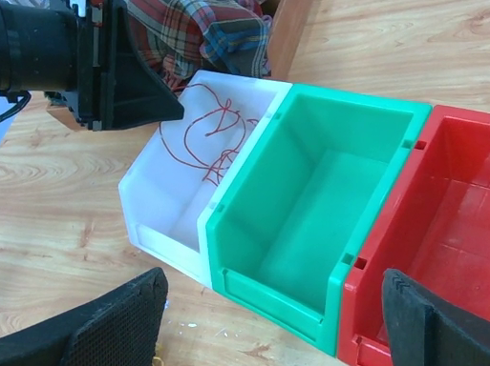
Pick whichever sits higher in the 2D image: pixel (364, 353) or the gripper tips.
the gripper tips
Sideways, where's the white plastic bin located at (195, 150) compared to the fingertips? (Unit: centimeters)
9 centimeters to the left
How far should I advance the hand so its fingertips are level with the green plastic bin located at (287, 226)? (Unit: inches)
roughly 6 inches
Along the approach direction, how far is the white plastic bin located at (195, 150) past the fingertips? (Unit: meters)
roughly 0.25 meters
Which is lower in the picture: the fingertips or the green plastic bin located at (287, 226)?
the fingertips
